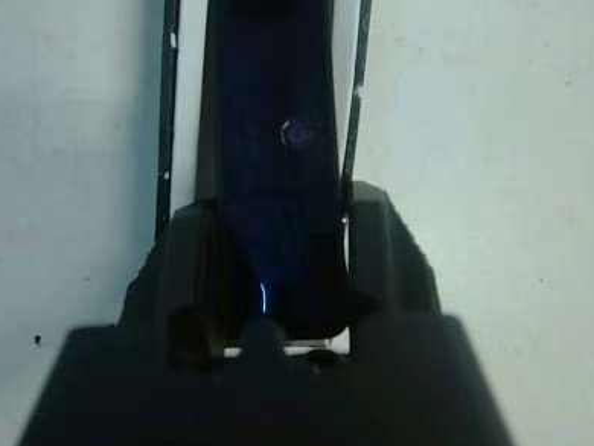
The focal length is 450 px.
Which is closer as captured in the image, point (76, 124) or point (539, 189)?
point (76, 124)

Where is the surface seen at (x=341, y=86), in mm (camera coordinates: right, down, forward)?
(11, -35, 114)

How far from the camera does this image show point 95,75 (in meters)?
0.12

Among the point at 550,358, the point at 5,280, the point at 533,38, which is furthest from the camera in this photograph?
the point at 550,358

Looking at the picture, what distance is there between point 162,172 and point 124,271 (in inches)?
1.40

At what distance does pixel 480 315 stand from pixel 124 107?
13.6 cm

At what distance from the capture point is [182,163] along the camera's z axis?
0.357ft

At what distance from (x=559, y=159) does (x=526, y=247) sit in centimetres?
3.2

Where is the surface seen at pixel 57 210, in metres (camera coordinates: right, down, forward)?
(-0.067, -0.003, 0.123)

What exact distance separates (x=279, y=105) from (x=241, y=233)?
0.03 meters

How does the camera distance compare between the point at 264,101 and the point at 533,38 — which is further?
the point at 533,38

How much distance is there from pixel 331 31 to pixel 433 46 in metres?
0.05

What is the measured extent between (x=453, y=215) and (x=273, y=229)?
7.8 cm

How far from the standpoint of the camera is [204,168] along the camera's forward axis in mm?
109

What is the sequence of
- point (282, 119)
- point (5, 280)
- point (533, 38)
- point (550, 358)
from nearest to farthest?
point (282, 119), point (5, 280), point (533, 38), point (550, 358)

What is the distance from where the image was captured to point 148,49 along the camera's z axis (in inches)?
4.76

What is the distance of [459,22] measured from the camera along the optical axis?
0.14 m

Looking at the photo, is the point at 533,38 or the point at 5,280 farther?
the point at 533,38

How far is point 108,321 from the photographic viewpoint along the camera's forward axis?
0.434 feet

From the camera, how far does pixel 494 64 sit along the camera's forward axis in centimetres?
14.7

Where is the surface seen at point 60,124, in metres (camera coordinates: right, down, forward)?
(-0.064, -0.027, 0.119)

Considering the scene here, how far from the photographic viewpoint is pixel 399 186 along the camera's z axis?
146mm

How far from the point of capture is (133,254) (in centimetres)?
13.0
